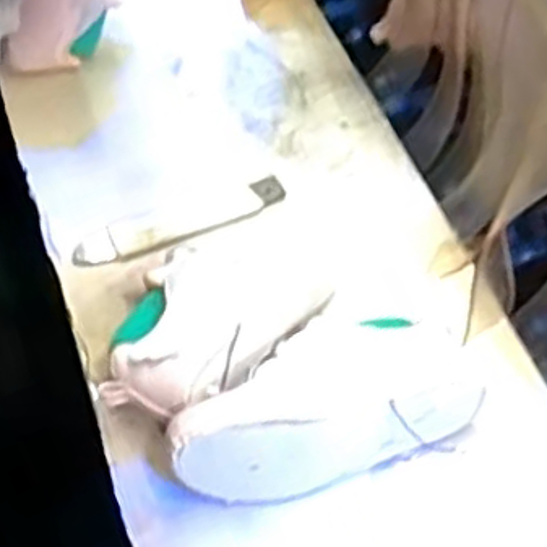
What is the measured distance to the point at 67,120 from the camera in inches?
29.47

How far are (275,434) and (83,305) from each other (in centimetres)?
18.8

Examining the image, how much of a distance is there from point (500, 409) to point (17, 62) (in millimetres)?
457

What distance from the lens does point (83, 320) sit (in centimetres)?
64.2

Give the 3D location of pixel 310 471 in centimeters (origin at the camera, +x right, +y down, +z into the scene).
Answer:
(2.1, 11.8, 57.0)

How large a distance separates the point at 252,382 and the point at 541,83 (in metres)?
0.25

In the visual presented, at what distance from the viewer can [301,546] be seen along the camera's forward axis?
22.10 inches

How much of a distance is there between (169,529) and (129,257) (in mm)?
200

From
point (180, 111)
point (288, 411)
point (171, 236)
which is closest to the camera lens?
point (288, 411)

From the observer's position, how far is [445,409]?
1.903 ft

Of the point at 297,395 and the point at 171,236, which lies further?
the point at 171,236

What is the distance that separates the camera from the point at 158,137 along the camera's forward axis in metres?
0.74

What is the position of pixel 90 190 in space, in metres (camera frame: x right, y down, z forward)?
(-0.141, -0.064, 0.705)

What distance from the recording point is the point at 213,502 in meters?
0.57

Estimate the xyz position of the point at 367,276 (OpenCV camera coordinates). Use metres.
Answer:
(0.066, 0.002, 0.670)

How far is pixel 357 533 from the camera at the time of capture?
22.51 inches

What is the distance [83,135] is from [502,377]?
371 millimetres

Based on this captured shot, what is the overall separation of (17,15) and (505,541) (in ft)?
1.67

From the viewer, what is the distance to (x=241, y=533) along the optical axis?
22.05 inches

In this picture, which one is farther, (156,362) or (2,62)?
(2,62)

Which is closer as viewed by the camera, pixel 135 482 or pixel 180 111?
pixel 135 482

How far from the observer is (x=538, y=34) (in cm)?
58.2

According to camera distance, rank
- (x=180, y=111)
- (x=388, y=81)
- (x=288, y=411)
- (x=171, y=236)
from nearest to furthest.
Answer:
(x=288, y=411), (x=171, y=236), (x=180, y=111), (x=388, y=81)
